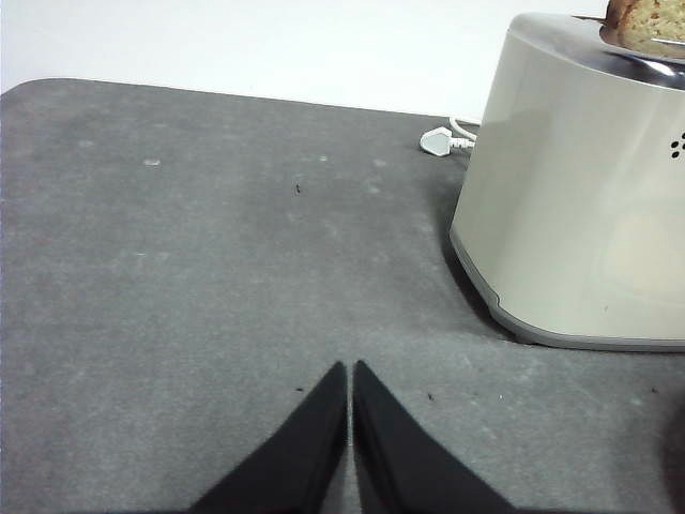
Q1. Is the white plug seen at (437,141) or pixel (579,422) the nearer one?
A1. pixel (579,422)

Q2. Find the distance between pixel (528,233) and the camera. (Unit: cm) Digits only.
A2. 28.7

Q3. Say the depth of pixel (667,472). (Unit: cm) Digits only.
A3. 25.6

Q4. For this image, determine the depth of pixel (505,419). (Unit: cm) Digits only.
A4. 27.2

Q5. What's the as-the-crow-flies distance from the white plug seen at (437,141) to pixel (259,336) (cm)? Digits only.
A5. 39.4

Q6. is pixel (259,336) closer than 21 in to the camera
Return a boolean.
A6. True

